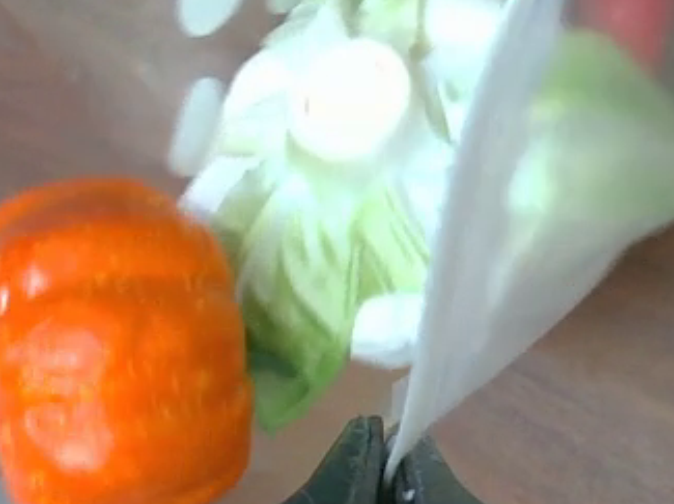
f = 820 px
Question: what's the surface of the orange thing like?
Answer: it's shiny and lumpy, with grooves and bright glare spots.

Question: What direction, left or right, puts the gripper in line with the orange pumpkin seen at x=108, y=351?
Answer: The answer is left.

Question: How far in front of the tool tip does the orange pumpkin seen at x=108, y=351 sit along the gripper's axis, ignoring sideways offset?
Answer: Around 11 mm to go.

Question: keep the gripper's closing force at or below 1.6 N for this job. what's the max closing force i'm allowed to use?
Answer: the closing force should stay at or below 1.6 N.

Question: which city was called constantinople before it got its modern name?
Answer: that was istanbul, in turkey.

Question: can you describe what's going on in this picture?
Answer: a glossy orange pumpkin-like thing sits on a brown surface next to a pale green and white leafy item, with some small white pieces around it. a whitish strip and a blurry green shape cover part of the right side, and the dark tip of a gripper shows at the bottom. the shot is bright and a bit blurry.

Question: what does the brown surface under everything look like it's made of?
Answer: wood, or something wood-look

